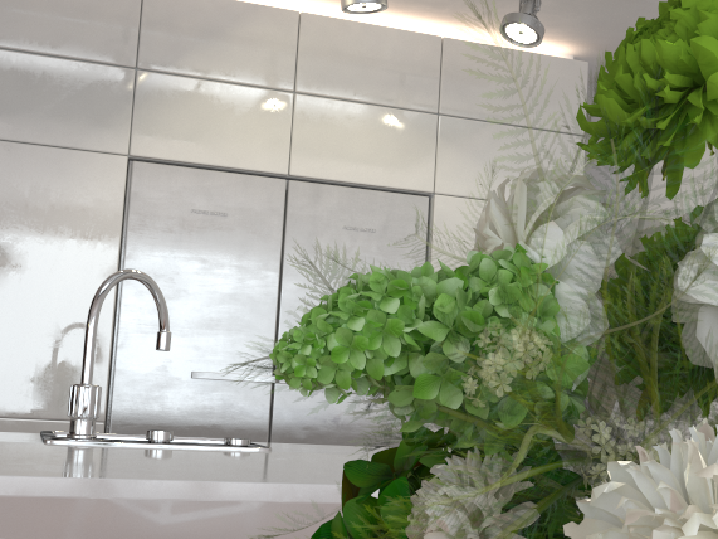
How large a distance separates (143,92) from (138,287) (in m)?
0.68

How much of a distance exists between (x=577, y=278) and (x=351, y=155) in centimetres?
389

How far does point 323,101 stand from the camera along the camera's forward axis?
4.15 meters

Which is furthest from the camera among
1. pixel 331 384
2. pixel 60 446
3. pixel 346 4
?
pixel 346 4

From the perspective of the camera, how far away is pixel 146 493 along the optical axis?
197 cm

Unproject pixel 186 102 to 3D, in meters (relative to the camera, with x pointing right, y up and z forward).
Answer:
(-0.61, 0.59, 4.01)

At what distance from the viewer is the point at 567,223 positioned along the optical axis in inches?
13.0

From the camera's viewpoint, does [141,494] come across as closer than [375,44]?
Yes

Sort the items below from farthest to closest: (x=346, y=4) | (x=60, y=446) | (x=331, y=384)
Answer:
(x=346, y=4) → (x=60, y=446) → (x=331, y=384)

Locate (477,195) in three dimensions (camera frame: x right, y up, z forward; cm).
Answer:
(46, 28, 429)

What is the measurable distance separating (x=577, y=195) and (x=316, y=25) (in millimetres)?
3947

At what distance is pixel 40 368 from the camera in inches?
149

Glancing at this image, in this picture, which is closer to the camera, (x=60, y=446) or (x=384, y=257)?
(x=60, y=446)

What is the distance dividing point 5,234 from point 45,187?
0.21 metres

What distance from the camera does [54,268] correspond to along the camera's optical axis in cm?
382

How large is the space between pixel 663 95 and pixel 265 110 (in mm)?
3848

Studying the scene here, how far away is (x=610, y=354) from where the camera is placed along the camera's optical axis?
0.29m

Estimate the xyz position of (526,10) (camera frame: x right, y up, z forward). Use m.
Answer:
(0.55, 0.85, 3.65)

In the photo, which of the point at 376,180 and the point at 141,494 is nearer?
the point at 141,494

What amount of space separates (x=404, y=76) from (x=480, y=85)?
32 centimetres

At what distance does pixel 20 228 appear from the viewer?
3806 millimetres

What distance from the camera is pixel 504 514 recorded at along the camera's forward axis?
0.29 m

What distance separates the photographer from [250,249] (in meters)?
4.03
